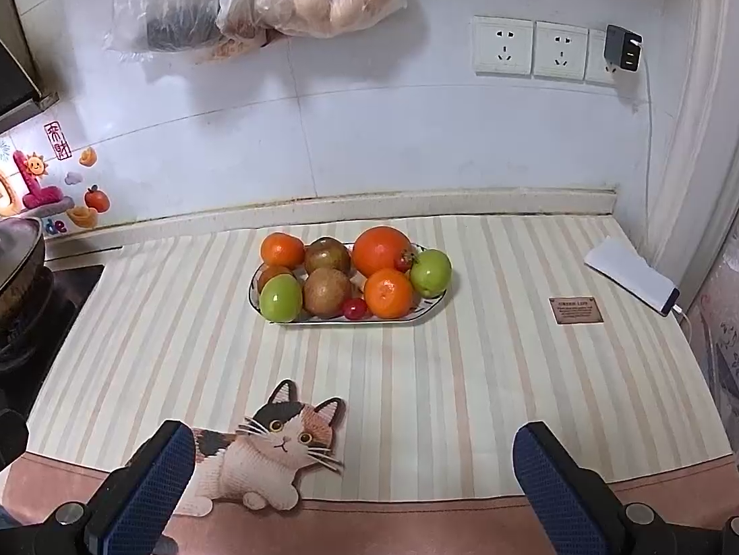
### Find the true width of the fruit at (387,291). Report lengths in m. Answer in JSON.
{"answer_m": 0.061}

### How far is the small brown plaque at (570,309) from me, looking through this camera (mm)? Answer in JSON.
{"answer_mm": 533}

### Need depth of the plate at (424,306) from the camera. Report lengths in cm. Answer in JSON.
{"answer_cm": 54.8}

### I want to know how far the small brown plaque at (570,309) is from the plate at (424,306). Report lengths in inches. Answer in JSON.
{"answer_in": 8.4}

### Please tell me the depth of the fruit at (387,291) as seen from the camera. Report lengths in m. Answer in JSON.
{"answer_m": 0.513}

